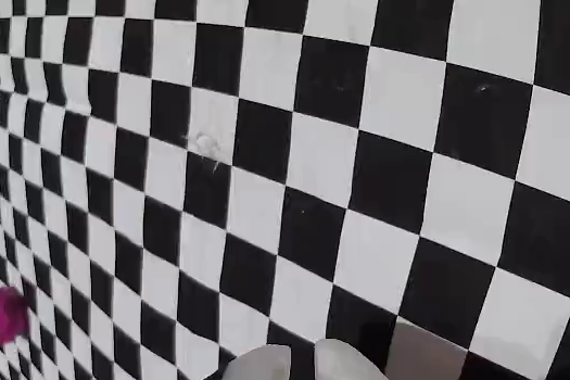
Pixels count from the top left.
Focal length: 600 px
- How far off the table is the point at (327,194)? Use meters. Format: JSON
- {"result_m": 0.000}
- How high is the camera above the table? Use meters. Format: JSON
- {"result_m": 0.116}
